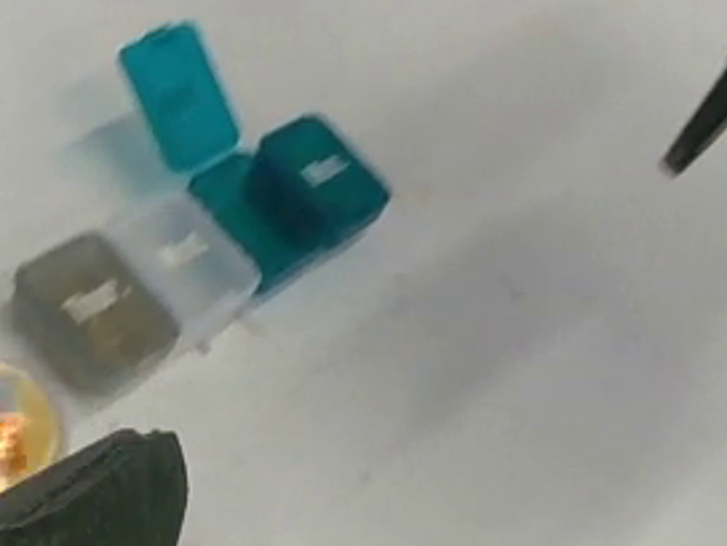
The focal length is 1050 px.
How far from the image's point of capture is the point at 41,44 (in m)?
0.35

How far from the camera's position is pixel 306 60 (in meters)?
0.39

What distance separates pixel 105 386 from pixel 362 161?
11.0 cm

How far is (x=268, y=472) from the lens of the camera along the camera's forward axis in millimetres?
299

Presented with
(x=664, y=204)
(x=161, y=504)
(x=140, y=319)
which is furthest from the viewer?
(x=664, y=204)

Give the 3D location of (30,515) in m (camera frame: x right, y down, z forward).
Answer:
(-0.034, 0.025, 0.110)

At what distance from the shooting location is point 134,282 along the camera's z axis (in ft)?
0.96

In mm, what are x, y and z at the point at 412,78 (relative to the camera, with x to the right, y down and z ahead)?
(20, -73, 402)

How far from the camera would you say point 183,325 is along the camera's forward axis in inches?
11.45

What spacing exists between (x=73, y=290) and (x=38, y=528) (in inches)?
7.22

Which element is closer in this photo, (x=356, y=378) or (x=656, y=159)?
(x=356, y=378)

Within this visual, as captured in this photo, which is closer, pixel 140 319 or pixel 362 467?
pixel 140 319

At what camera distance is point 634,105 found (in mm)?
439

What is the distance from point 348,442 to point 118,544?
0.616 ft

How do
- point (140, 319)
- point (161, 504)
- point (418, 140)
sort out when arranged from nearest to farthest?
1. point (161, 504)
2. point (140, 319)
3. point (418, 140)

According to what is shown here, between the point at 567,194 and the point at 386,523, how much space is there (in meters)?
0.16

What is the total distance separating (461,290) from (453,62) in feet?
0.35

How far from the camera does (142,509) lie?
136 mm

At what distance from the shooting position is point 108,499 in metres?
0.12

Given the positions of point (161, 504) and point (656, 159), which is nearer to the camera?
point (161, 504)

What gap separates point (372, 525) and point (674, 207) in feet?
0.64

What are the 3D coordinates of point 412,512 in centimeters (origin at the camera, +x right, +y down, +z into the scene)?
(1.5, 7.1, 30.8)

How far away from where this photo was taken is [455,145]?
1.285 ft
